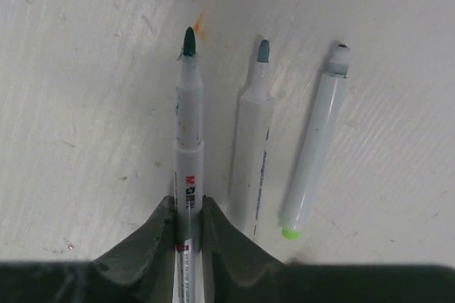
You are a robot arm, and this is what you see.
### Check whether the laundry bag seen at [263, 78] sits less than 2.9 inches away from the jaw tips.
I can't tell, because I don't see any laundry bag.

